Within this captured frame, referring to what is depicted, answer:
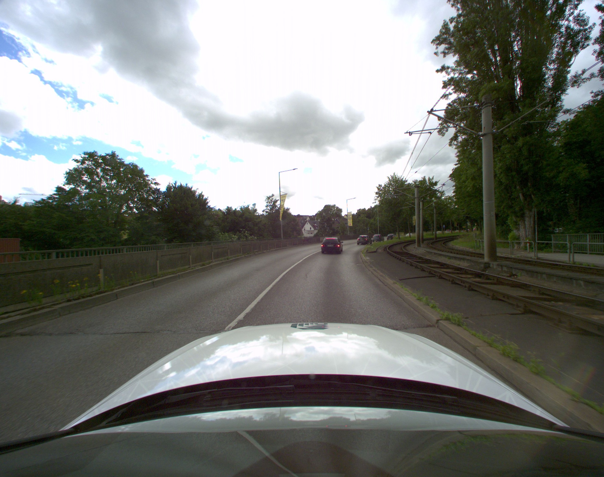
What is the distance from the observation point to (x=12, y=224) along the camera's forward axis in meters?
20.6

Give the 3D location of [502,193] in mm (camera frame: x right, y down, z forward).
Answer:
(16756, -3648, 19341)

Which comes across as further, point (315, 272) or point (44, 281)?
point (315, 272)

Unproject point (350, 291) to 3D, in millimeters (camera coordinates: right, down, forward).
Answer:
(1262, 1526, 6422)

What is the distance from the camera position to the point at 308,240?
124ft

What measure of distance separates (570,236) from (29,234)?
42.1m

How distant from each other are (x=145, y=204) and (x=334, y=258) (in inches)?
833

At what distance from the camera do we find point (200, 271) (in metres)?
9.89

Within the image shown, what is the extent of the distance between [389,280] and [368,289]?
102 cm

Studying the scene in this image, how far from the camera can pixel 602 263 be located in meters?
9.50

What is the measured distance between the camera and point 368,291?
6.47 metres

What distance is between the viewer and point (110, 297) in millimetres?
5527

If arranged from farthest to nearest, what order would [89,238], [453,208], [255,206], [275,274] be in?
[453,208] → [255,206] → [89,238] → [275,274]

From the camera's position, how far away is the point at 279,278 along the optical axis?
27.6 feet

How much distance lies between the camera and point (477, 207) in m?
32.2

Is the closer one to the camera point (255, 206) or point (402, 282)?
point (402, 282)

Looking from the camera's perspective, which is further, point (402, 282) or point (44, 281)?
point (402, 282)

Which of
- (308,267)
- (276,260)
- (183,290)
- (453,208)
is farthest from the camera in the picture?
(453,208)

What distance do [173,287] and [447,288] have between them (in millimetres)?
7855

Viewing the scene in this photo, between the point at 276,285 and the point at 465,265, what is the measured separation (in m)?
8.93

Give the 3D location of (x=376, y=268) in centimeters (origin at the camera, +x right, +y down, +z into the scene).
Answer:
(313, 137, 1005)

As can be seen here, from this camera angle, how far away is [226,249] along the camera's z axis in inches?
550

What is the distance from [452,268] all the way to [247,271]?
8.71 metres
